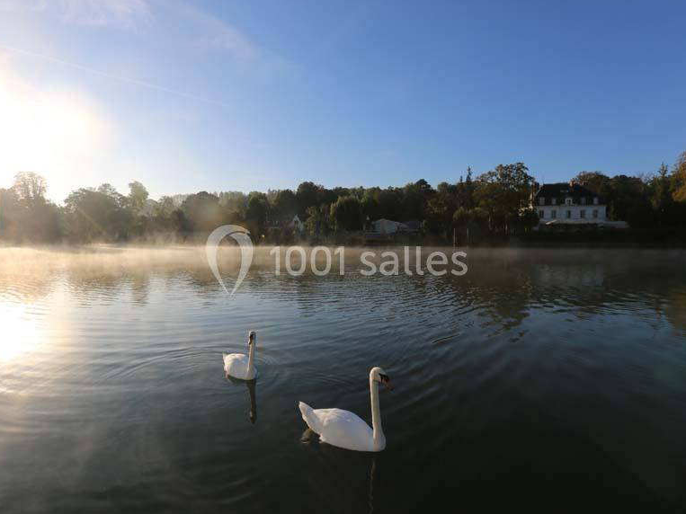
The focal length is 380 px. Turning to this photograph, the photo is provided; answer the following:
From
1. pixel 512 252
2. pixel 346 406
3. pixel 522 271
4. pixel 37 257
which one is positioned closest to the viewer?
pixel 346 406

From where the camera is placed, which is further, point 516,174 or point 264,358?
point 516,174

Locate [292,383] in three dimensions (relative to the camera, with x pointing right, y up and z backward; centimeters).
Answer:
(-119, -298, -885)

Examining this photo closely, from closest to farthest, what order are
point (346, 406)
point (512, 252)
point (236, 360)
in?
point (346, 406)
point (236, 360)
point (512, 252)

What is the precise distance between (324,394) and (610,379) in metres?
7.01

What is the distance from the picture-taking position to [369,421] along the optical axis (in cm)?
712

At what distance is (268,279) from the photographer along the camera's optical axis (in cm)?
2756

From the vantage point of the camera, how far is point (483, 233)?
243 feet

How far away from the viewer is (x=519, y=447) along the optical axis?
639 cm

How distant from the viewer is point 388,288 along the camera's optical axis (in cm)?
2365

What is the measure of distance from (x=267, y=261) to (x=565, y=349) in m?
35.3

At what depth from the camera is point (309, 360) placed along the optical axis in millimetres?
10363

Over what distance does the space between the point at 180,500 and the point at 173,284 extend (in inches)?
872

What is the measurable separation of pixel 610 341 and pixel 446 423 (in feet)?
28.0

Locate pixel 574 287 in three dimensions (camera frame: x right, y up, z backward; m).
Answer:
(14.60, -1.94, -24.15)

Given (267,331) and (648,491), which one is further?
(267,331)

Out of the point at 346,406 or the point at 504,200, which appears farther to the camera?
the point at 504,200

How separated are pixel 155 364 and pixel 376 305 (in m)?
10.5

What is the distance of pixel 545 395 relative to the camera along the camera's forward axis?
8.41m

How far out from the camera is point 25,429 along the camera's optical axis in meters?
6.69

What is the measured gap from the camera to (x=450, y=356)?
1089 centimetres

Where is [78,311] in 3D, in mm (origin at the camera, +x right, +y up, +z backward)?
(-11697, -2425, -16524)

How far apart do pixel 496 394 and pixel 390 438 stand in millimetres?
3200
